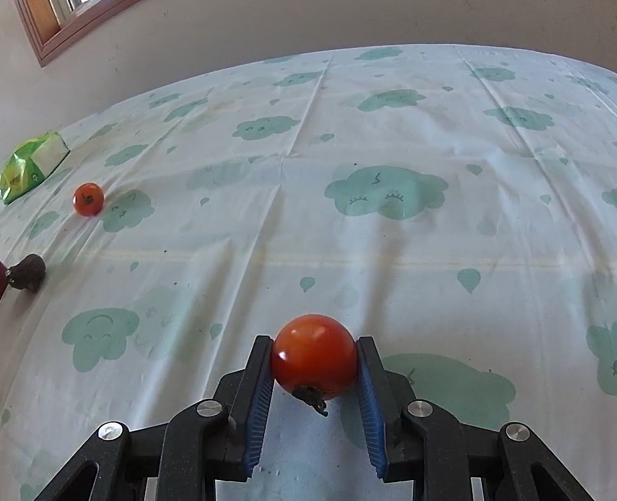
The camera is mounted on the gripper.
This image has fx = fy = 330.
**What's the camera's distance to point 417,441 (mm)?**
69

**Range to the red tomato @ 314,357 (mm)?**
104

**the depth at point 519,51 (mm)?**
356

**How much more depth does point 158,385 have than point 523,428 (mm)?**
72

**How far off is point 433,191 from whoever took this picture (mm)?**
185

**Q: distance between the red tomato @ 314,357 and point 433,191 (mm)?**
129

**Which is nearer to us in this shot, point 137,124 or point 314,216?**
point 314,216

